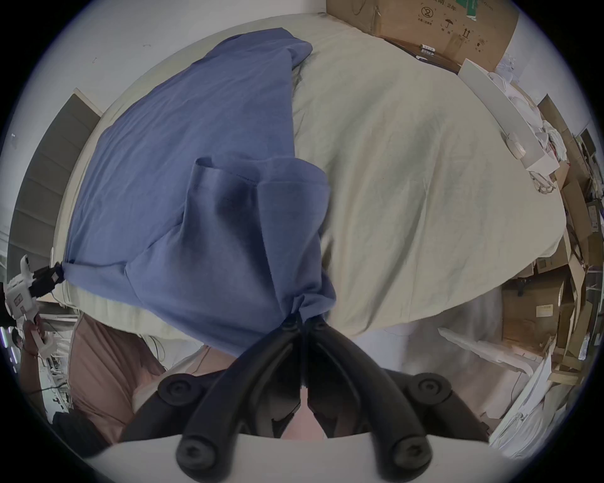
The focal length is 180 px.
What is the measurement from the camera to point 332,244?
0.142 metres

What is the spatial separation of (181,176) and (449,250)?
11.34 inches

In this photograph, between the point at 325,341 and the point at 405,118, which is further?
the point at 405,118

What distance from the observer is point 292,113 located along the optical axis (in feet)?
0.514

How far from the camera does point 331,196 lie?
0.465 ft

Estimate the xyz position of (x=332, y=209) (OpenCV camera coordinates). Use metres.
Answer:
(0.024, -0.026, 0.142)

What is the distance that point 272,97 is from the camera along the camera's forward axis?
156mm

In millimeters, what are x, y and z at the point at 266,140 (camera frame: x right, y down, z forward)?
(-33, -95, 149)

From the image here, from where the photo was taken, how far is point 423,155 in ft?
0.465

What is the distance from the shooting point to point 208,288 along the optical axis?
13.9cm

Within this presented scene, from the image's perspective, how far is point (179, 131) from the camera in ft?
0.530

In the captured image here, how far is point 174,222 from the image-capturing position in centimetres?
15.0

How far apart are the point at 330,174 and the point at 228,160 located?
0.304ft

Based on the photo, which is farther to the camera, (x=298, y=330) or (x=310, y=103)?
(x=310, y=103)

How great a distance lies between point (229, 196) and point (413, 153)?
18.2cm

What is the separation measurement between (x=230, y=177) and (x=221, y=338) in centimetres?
14.4

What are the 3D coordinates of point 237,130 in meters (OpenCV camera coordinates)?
(-0.066, -0.115, 0.153)

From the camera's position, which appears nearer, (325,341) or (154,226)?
(325,341)

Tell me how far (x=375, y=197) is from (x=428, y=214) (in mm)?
58

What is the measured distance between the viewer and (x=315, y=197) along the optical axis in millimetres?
125
